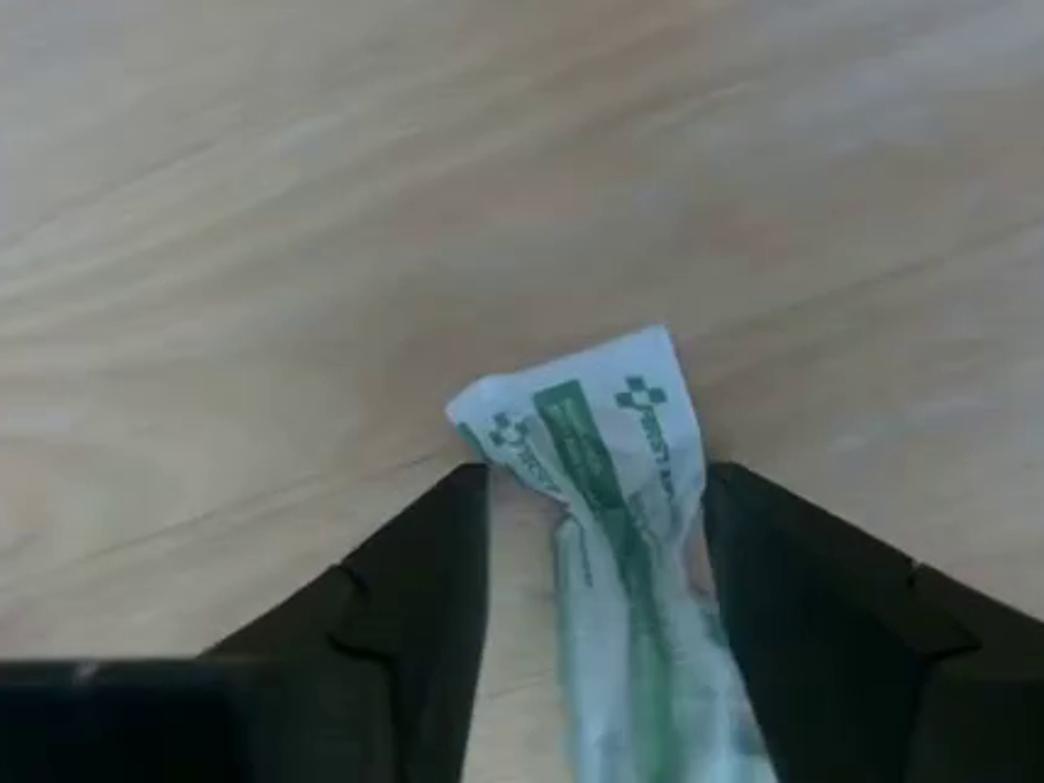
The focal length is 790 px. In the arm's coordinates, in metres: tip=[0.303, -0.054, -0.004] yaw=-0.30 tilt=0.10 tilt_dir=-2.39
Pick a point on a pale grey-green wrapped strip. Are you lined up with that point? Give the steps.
Pale grey-green wrapped strip: at (606, 454)
Where the gripper would land: (594, 489)
Error right in the picture: about 0.001 m
Error up in the picture: about 0.009 m
Picture right, in the arm's axes = (cos(yaw), sin(yaw)) = (cos(-0.30), sin(-0.30)) = (0.955, -0.296)
Picture up, in the arm's axes = (-sin(yaw), cos(yaw)) = (0.296, 0.955)
Move = error right * picture right + error up * picture up = 0.001 * (0.955, -0.296) + 0.009 * (0.296, 0.955) = (0.004, 0.008) m
New position = tip + move = (0.303, -0.054) + (0.004, 0.008) = (0.307, -0.046) m
Distance to move = sqrt(0.004^2 + 0.008^2) = 0.009 m
Lined up (within 0.02 m)? 0.009 < 0.02, so yes
